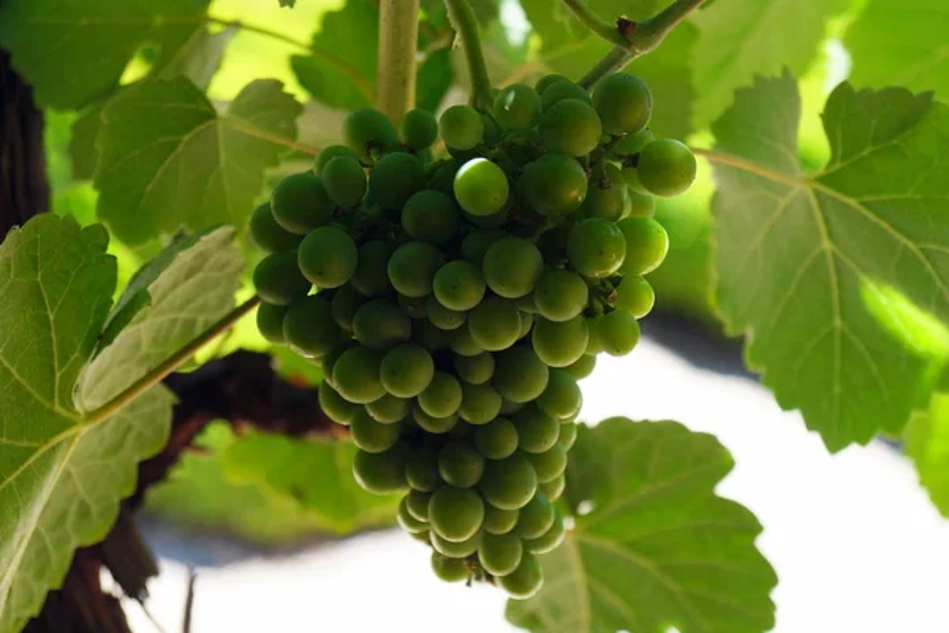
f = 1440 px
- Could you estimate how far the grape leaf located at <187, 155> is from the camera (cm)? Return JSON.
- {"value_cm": 48}
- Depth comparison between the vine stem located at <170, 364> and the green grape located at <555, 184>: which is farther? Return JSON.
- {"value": "vine stem"}
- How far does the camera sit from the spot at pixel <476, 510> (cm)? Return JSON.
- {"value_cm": 38}
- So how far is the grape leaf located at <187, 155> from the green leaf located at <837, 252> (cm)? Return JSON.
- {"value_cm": 22}
